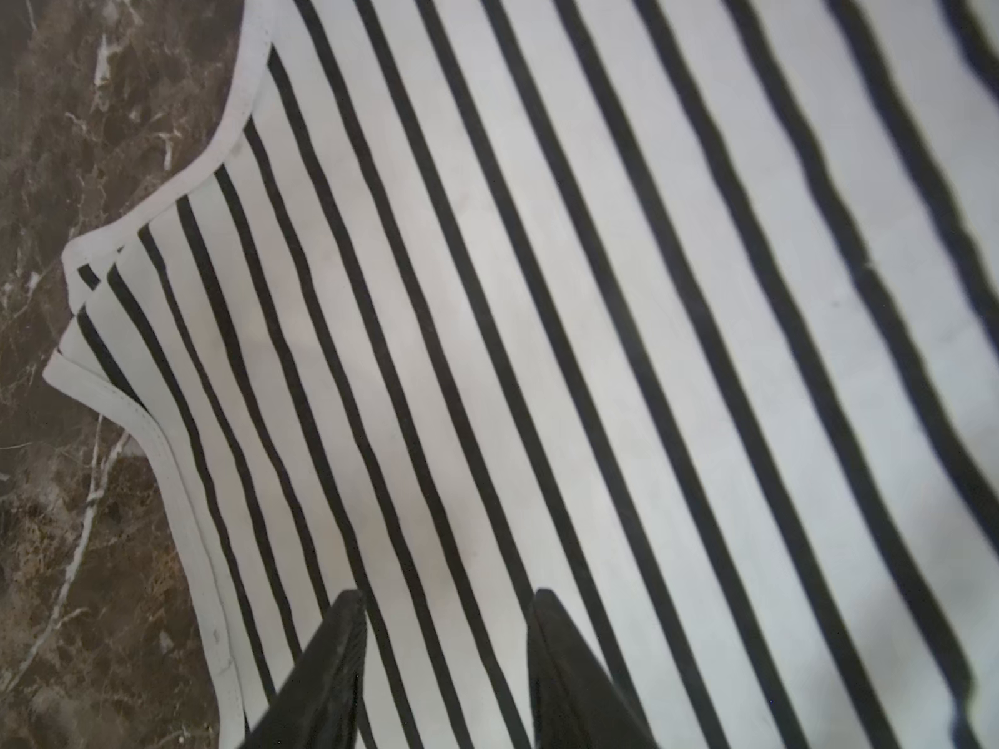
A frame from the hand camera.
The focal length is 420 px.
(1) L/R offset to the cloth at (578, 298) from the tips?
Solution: 3.9 cm to the right.
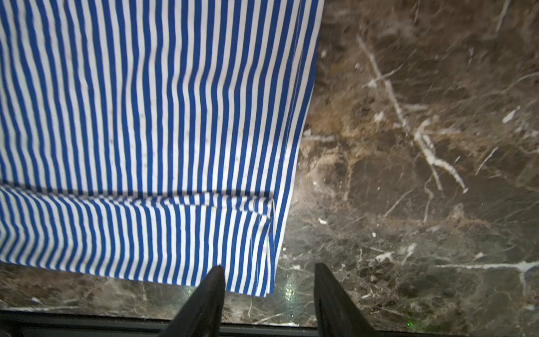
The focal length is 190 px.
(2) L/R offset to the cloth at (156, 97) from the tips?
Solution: 9.4 cm to the left.
